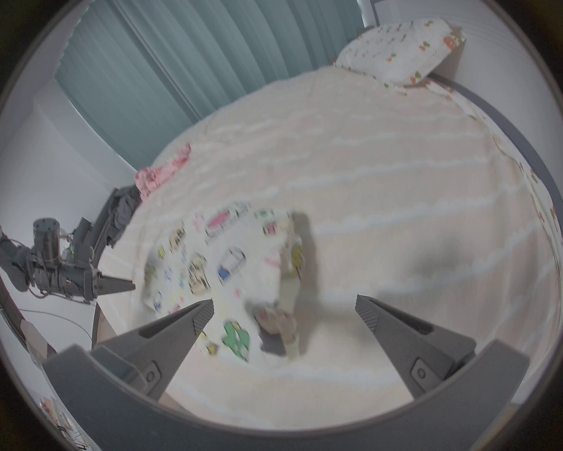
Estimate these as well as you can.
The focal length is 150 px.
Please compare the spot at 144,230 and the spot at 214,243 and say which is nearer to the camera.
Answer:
spot at 214,243
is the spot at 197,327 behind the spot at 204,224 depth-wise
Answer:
no
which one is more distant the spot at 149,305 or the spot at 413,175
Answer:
spot at 149,305
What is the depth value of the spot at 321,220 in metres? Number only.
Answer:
0.183
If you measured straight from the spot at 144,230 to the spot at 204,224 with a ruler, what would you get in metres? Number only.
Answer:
0.417
